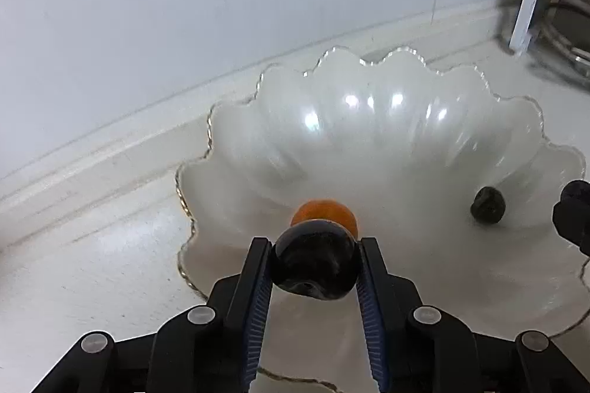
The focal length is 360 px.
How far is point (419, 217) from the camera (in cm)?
26.6
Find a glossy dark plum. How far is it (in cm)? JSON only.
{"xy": [316, 266], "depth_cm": 10.7}
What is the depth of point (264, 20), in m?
0.290
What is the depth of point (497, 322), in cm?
18.5
